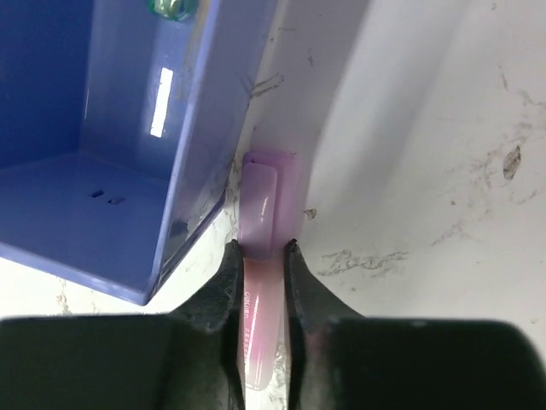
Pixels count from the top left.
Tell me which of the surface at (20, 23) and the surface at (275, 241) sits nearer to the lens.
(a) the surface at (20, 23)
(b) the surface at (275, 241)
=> (a) the surface at (20, 23)
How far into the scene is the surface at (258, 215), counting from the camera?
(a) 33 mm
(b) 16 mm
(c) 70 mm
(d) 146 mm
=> (d) 146 mm
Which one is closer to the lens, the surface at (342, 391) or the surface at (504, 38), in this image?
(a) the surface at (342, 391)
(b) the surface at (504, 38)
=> (a) the surface at (342, 391)
